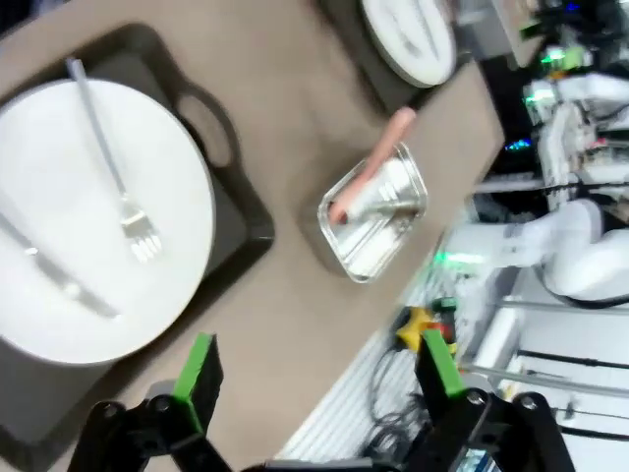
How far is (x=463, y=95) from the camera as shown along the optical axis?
716 mm

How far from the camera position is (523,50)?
54.55 inches

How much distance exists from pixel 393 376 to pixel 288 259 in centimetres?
52.7

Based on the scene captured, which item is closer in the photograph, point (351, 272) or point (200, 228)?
point (200, 228)

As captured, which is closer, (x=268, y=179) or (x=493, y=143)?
(x=268, y=179)

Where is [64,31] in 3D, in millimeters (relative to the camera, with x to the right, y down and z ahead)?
(-254, -213, 253)

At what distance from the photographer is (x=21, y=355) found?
23.8 centimetres

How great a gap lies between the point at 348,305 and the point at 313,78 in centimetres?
31.9

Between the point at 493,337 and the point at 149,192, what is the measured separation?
1.17 m

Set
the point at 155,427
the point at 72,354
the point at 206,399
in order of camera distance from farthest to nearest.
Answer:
the point at 72,354 > the point at 206,399 > the point at 155,427

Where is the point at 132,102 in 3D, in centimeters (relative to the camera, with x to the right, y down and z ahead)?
(-17.0, -13.0, 28.7)

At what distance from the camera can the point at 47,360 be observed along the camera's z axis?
0.26 metres

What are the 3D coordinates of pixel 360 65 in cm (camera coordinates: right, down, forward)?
(7.1, -26.9, 49.8)

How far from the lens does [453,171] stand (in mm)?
679

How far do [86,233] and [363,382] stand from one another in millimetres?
640

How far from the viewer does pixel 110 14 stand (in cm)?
28.0

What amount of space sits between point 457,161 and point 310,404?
545 millimetres

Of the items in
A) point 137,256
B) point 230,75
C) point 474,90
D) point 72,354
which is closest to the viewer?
point 72,354

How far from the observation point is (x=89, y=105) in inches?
10.26

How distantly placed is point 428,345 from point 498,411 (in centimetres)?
3.7

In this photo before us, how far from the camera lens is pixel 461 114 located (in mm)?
708

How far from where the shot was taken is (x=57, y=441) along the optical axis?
0.813 feet

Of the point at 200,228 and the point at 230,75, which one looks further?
the point at 230,75
